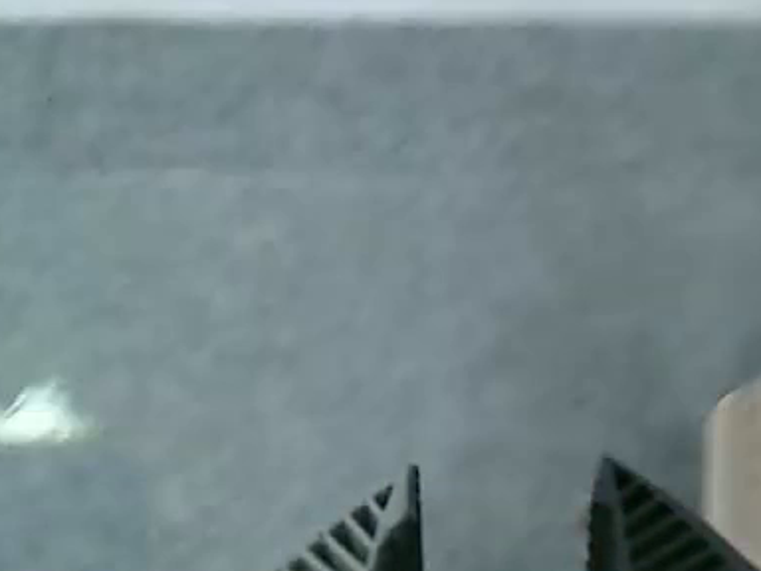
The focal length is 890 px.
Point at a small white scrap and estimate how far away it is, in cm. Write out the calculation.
Pixel: (44, 417)
Opposite edges: (22, 392), (26, 445)
Span in the image = sqrt((26 - 22)^2 + (445 - 392)^2) = 53 px
Physical span ≈ 2.1 cm
Distance = focal length * physical span / span in the image = 890 * 2.1 / 53 = 35.3 cm
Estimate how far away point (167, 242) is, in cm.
37.3
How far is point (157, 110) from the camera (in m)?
0.40
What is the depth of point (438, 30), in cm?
42.3
